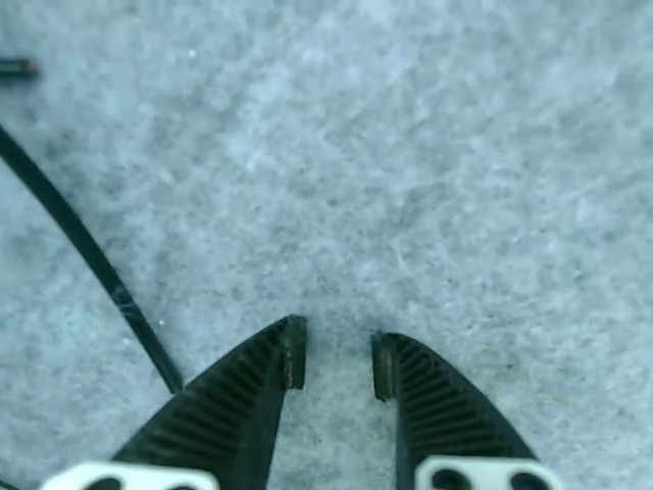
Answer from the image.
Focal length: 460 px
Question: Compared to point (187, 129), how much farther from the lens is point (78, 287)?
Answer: around 2 centimeters

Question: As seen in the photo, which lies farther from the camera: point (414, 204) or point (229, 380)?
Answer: point (414, 204)

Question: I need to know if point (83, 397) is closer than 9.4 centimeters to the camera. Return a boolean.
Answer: false

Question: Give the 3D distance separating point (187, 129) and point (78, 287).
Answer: around 7 centimeters

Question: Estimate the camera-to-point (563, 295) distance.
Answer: around 14 centimeters

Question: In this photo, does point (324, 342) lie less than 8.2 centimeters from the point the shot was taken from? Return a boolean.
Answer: false

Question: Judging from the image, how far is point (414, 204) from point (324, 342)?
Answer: around 5 centimeters

